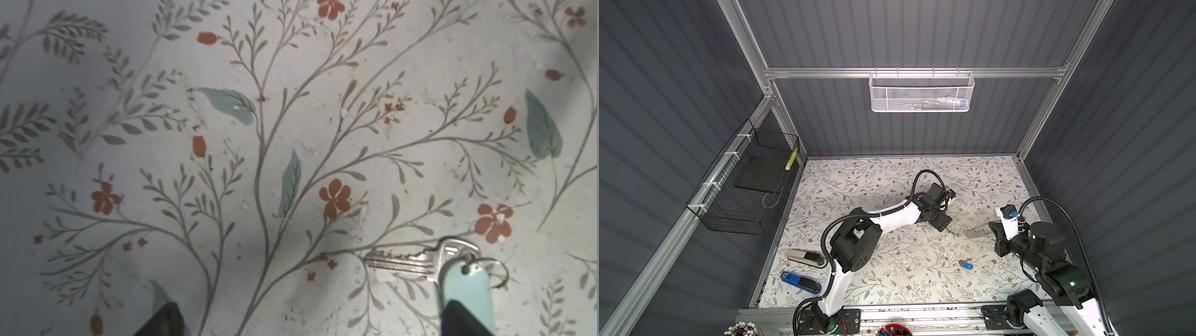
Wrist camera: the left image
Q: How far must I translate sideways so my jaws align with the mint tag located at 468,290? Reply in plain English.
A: Estimate: 7.3 centimetres right.
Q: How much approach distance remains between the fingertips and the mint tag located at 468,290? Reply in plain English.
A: Approximately 3.7 centimetres.
